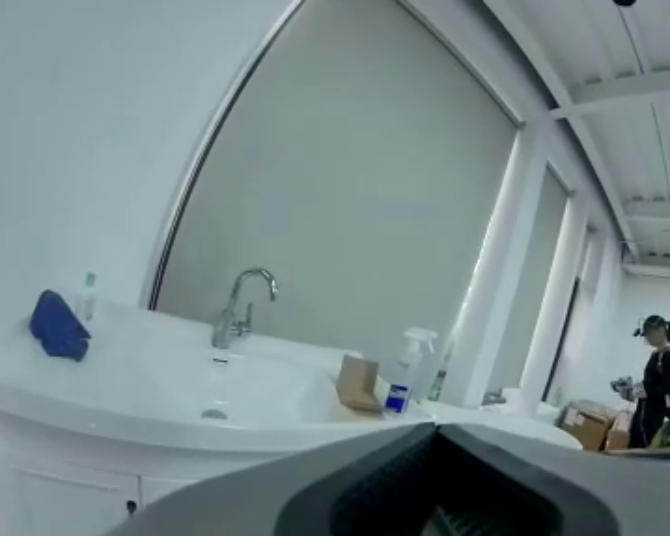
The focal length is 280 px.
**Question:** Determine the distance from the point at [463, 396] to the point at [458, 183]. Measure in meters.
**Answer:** approx. 1.33 m

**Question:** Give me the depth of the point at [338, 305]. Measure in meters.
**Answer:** approx. 1.29 m

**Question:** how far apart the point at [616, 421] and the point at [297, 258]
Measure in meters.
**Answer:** approx. 3.25 m

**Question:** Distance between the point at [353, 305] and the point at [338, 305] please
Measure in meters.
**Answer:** approx. 0.07 m

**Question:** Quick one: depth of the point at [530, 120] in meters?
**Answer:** approx. 1.65 m

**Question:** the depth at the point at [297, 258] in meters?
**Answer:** approx. 1.20 m

